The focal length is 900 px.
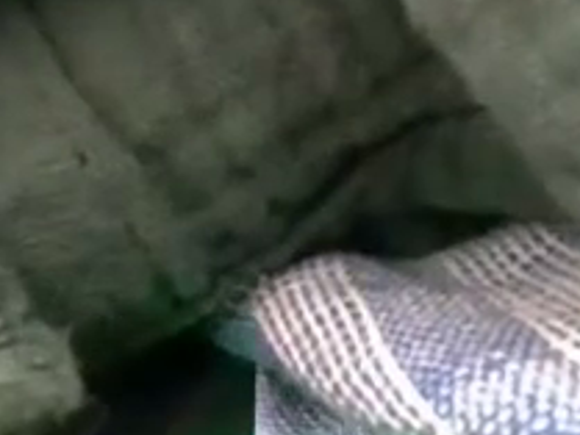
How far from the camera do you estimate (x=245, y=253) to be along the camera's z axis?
0.07 metres

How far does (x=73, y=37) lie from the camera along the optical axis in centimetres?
6.5

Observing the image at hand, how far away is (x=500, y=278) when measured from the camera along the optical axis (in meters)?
0.07

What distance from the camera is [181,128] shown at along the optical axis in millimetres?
67

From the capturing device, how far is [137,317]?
70 millimetres

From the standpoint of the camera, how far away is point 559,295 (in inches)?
2.57

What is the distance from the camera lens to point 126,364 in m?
0.07

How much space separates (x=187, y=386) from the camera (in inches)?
2.84
